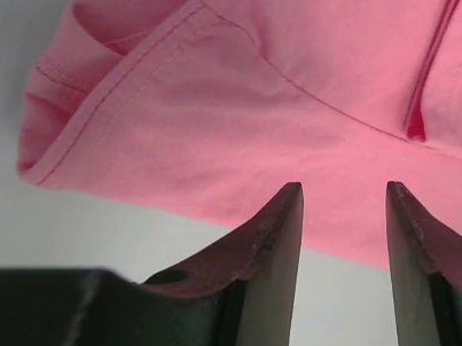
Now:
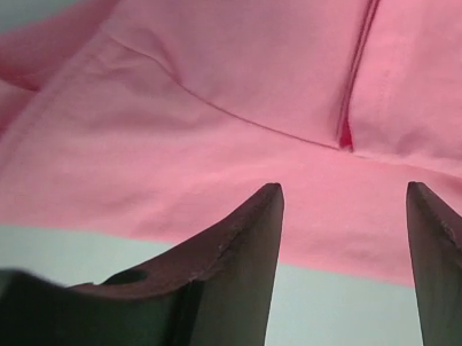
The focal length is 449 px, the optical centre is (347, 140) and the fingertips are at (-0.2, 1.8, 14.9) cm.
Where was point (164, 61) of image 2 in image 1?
[253, 32]
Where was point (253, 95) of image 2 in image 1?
[332, 76]
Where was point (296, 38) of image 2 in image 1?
[380, 20]
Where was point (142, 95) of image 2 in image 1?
[227, 66]
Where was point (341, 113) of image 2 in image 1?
[411, 103]
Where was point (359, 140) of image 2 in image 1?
[431, 130]
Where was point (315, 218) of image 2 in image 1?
[373, 210]
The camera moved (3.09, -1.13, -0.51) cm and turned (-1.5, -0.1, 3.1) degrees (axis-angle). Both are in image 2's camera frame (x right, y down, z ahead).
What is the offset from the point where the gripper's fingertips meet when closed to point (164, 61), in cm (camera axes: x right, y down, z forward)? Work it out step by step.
Same point in image 1: (253, 32)
Lens distortion: small
With the camera's turn undone = (253, 32) rotated by (1.5, 0.1, -3.1) degrees = (247, 25)
Disparity in x = 247 - 164 = 83 px
Pixels from centre = 247 - 347 = -100 px
Depth = (focal length · move right - pixels from centre · move ahead) / disparity = (449 · 3.09 - (-100) · (-0.51)) / 83 = (1387.41 - 51) / 83 = 1336.41 / 83 = 16.1 cm
Right of the camera = (x - centre x) · depth / focal length = (164 - 347) · 16.1 / 449 = -6.6 cm
Down from the camera = (y - centre y) · depth / focal length = (61 - 140) · 16.1 / 449 = -2.8 cm
Offset = (right, down, depth) - fingertips = (-6.6, -2.8, 16.1) - (-0.2, 1.8, 14.9) = (-6.4, -4.6, 1.2) cm
Would closing now pinch that exact spot? no
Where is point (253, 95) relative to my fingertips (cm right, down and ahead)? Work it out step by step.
Same point in image 1: (332, 76)
Lens distortion: small
With the camera's turn undone = (332, 76) rotated by (1.5, 0.1, -3.1) degrees = (329, 65)
Disparity in x = 329 - 253 = 76 px
Pixels from centre = 329 - 347 = -18 px
Depth = (focal length · move right - pixels from centre · move ahead) / disparity = (449 · 3.09 - (-18) · (-0.51)) / 76 = (1387.41 - 9.18) / 76 = 1378.23 / 76 = 18.1 cm
Right of the camera = (x - centre x) · depth / focal length = (253 - 347) · 18.1 / 449 = -3.8 cm
Down from the camera = (y - centre y) · depth / focal length = (95 - 140) · 18.1 / 449 = -1.8 cm
Offset = (right, down, depth) - fingertips = (-3.8, -1.8, 18.1) - (-0.2, 1.8, 14.9) = (-3.6, -3.6, 3.2) cm
Would closing now pinch that exact spot? no
